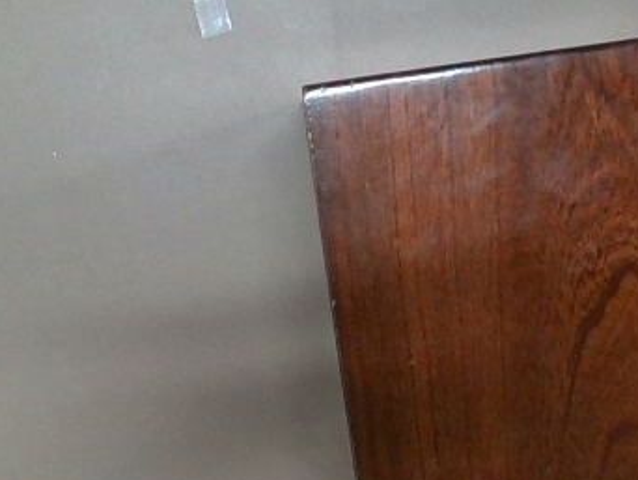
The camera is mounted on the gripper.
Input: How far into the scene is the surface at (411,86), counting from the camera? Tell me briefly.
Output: Approximately 0.365 m.
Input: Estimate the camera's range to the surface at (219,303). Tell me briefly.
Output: Around 0.588 m.
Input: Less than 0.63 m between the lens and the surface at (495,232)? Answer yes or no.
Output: Yes
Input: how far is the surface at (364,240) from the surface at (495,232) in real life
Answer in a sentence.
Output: It's about 0.068 m.
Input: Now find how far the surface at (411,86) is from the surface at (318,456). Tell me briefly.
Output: Straight line: 0.360 m.
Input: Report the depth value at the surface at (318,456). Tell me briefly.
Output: About 0.609 m from the camera.
